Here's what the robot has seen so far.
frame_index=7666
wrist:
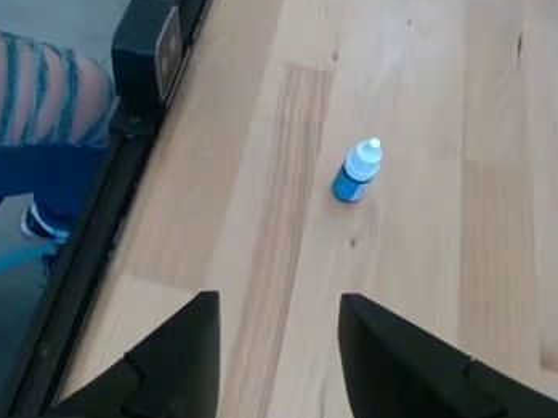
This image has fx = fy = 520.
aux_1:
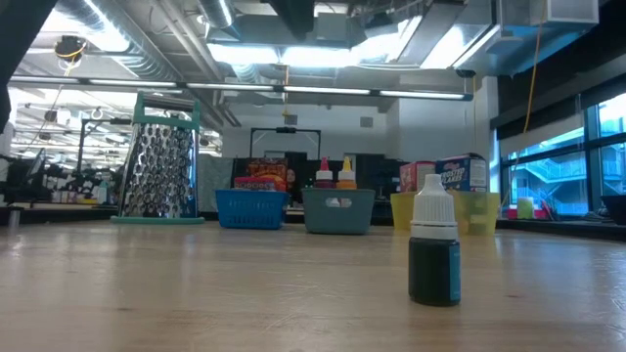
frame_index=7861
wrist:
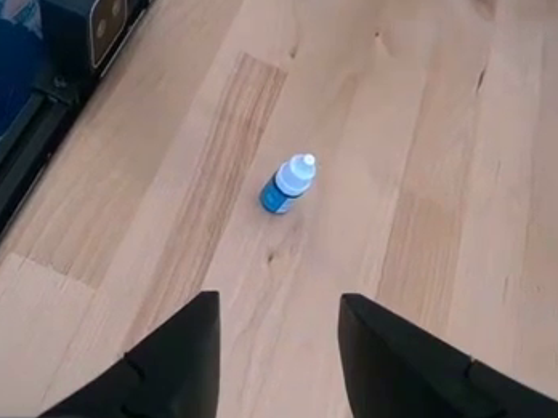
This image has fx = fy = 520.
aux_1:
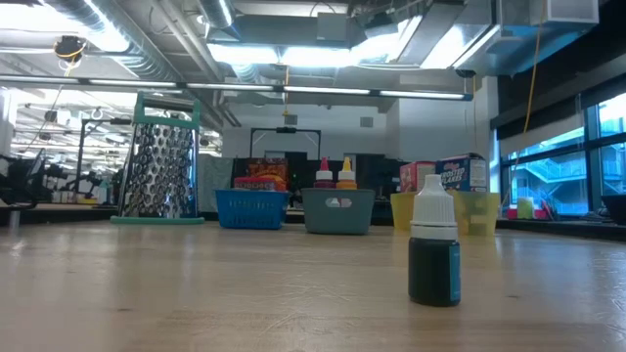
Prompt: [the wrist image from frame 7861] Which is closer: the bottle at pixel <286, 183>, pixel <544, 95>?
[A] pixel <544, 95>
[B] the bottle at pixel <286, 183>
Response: B

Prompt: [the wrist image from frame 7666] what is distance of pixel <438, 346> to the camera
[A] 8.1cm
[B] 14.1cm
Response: A

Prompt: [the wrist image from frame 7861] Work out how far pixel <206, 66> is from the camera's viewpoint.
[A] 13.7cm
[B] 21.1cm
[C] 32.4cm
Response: C

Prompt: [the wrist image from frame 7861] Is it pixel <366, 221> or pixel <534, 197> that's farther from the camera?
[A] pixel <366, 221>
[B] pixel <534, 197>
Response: B

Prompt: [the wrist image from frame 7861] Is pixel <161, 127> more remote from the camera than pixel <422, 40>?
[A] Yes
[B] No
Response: B

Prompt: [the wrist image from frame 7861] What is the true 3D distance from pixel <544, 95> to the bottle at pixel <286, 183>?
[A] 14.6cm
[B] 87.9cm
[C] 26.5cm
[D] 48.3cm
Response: C

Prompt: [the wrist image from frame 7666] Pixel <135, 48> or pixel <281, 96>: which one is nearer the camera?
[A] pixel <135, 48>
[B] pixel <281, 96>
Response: A

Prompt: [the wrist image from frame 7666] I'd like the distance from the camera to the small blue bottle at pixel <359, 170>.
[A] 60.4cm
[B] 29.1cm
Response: B

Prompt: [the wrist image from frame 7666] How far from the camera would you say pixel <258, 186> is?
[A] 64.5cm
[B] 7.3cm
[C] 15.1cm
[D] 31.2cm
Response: D

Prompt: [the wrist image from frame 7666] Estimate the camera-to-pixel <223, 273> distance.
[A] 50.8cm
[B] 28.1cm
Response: B

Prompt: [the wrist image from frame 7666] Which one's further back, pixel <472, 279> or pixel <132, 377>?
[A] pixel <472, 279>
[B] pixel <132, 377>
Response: A

